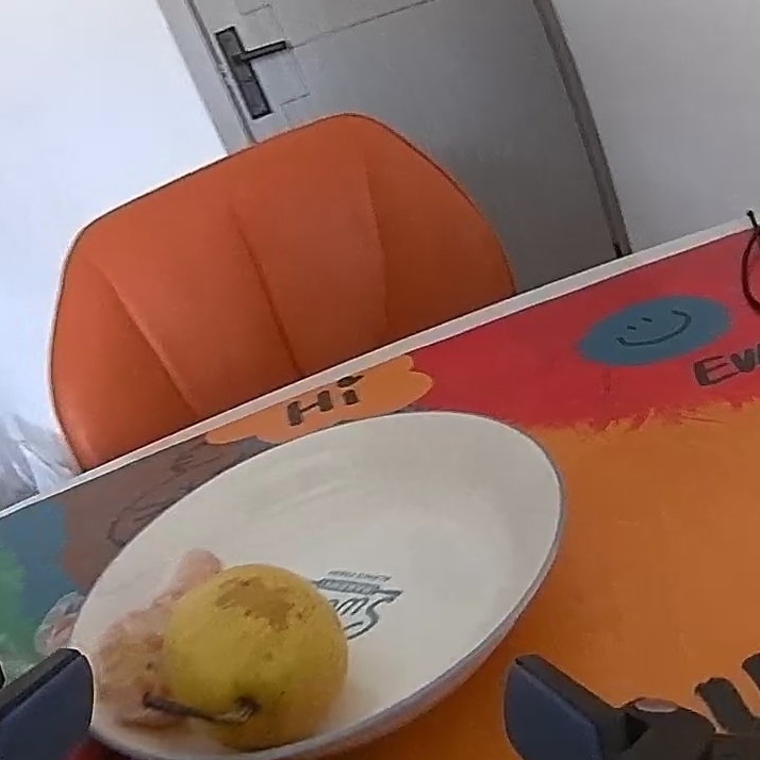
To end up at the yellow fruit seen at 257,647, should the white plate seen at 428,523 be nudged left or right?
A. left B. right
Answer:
A.
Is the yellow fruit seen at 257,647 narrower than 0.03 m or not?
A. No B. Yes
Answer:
A.
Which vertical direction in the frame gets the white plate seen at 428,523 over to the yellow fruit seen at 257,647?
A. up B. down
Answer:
B.
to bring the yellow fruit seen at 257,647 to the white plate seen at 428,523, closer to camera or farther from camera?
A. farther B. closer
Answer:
A.
